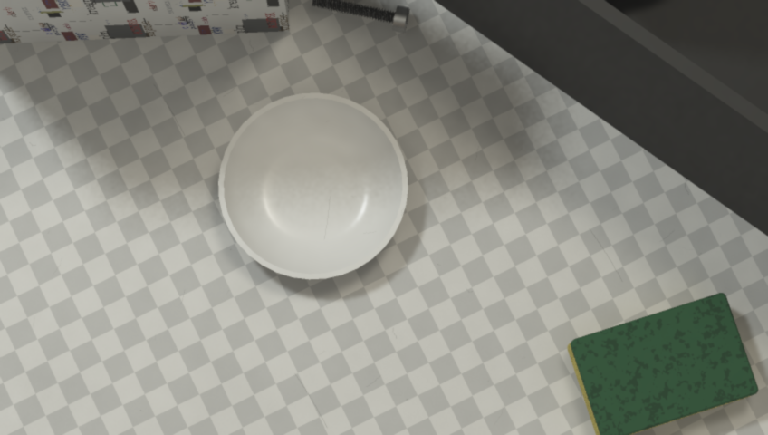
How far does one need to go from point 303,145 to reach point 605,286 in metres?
0.19

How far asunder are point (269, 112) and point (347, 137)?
0.05 meters

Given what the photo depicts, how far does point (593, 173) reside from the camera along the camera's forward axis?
3.688 feet

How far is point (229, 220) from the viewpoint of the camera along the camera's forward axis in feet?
3.60

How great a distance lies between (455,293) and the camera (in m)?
1.11

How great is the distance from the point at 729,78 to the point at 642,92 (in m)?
0.12

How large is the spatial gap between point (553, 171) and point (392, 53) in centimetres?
11.6

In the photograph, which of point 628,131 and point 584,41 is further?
point 628,131

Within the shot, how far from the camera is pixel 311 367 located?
1.10m

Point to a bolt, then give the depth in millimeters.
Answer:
(394, 17), 1124 millimeters

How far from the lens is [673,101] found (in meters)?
1.01

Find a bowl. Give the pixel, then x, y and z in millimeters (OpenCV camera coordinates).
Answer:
[312, 186], at (-40, -18, 1118)

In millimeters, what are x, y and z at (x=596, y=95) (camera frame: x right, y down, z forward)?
(118, -68, 1094)

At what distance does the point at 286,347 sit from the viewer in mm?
1107

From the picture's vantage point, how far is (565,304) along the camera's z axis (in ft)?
3.65

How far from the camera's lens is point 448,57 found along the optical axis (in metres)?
1.14

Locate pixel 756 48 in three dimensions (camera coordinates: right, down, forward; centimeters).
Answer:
(21.5, -9.7, 113.4)

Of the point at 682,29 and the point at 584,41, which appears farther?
the point at 682,29
